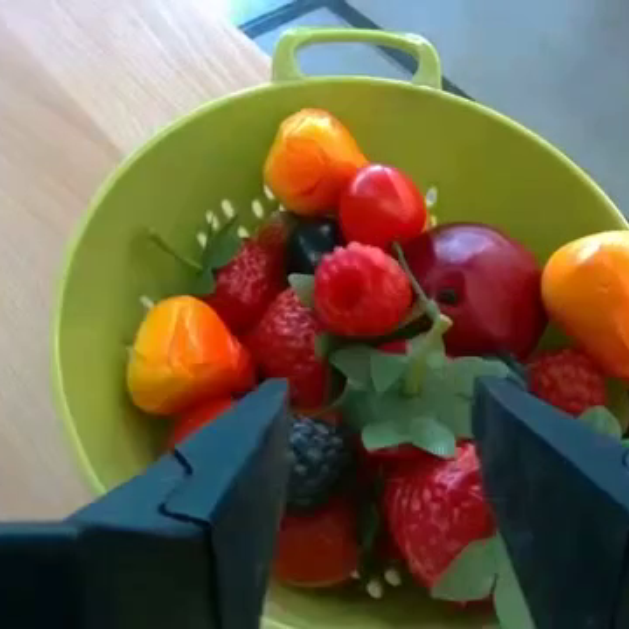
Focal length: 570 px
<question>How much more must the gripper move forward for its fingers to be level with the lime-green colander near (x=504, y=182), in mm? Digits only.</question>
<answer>88</answer>
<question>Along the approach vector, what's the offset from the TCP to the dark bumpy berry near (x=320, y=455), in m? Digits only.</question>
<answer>0.012</answer>
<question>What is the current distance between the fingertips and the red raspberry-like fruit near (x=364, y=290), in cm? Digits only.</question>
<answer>3.6</answer>
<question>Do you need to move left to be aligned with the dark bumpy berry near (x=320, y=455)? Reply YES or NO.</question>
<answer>YES</answer>
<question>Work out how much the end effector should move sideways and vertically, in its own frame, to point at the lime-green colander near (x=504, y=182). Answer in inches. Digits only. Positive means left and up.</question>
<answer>[-1.6, 1.2]</answer>
